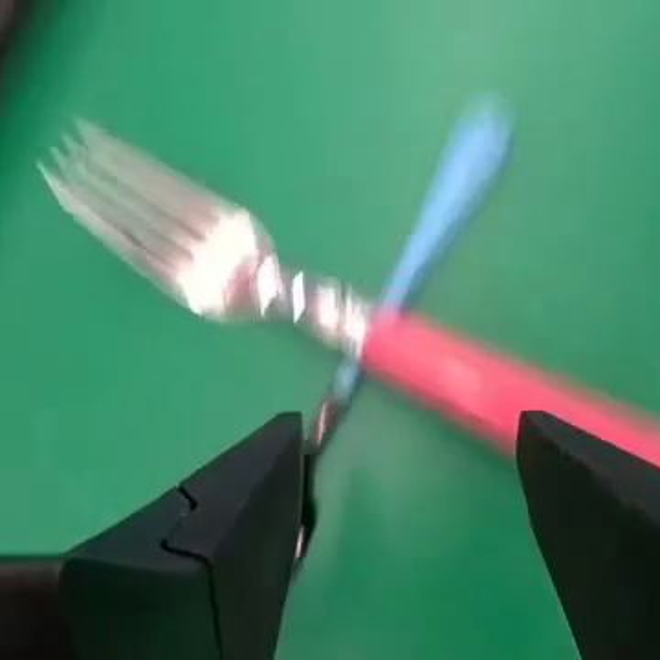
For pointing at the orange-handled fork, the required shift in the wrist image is up.
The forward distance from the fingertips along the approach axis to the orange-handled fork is 80 mm.
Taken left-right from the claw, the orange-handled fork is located 60 mm to the left.
